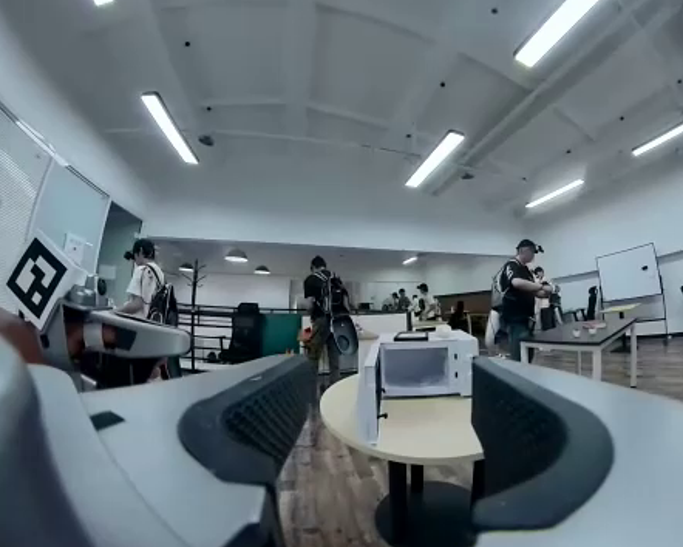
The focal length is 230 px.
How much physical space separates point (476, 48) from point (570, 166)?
10.062 feet

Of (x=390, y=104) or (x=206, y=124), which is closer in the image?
(x=390, y=104)

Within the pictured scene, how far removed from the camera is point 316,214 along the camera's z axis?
403.0 centimetres

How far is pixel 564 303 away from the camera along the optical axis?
12.242 ft

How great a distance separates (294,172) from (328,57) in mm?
2211

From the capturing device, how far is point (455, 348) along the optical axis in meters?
0.899

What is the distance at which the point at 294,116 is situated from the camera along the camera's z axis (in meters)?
2.912

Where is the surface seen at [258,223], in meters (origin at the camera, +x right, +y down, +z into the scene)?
(-1.408, -0.816, 3.870)

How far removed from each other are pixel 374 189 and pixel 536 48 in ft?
11.467

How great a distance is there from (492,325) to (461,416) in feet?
6.374

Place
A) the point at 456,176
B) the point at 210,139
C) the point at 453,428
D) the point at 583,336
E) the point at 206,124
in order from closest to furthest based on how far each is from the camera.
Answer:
1. the point at 453,428
2. the point at 583,336
3. the point at 210,139
4. the point at 206,124
5. the point at 456,176

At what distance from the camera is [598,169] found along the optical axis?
2.418m

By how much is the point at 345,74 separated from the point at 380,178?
2.275m

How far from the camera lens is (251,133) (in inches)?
89.58

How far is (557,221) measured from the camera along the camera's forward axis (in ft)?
12.218

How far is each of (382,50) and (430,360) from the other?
290.3 cm

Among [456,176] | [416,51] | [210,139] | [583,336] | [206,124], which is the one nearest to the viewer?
[583,336]

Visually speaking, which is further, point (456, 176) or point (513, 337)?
point (456, 176)

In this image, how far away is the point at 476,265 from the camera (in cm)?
567.9

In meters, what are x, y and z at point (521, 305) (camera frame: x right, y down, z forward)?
(1.798, 0.377, 1.932)

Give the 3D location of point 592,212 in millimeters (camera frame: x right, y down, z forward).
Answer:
(4930, -1088, 2871)

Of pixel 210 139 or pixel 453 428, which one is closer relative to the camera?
pixel 453 428

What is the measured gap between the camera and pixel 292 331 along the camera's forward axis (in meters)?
3.699
